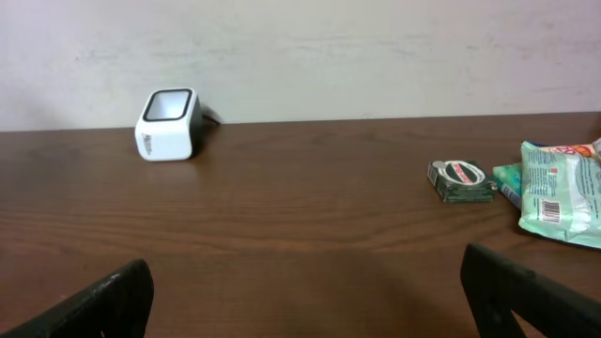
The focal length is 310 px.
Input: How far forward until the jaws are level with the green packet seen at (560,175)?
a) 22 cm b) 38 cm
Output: a
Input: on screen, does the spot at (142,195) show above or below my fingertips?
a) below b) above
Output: b
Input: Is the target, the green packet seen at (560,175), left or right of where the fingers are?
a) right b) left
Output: a
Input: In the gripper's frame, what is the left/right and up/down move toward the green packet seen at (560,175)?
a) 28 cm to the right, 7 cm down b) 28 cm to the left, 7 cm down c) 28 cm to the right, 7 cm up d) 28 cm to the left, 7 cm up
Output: a
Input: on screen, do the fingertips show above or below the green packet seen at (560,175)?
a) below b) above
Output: a
